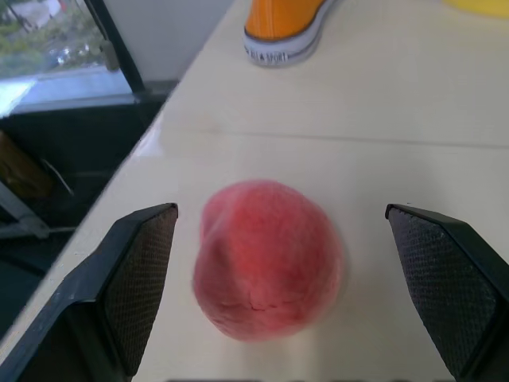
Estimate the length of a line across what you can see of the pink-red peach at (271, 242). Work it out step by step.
Real span: about 6.3 cm
Edges: (258, 339), (280, 183)
Apparent span = sqrt((280 - 258)^2 + (339 - 183)^2) = 158 px
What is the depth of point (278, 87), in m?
0.28
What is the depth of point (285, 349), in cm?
13.7
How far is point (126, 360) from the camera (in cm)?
6.5
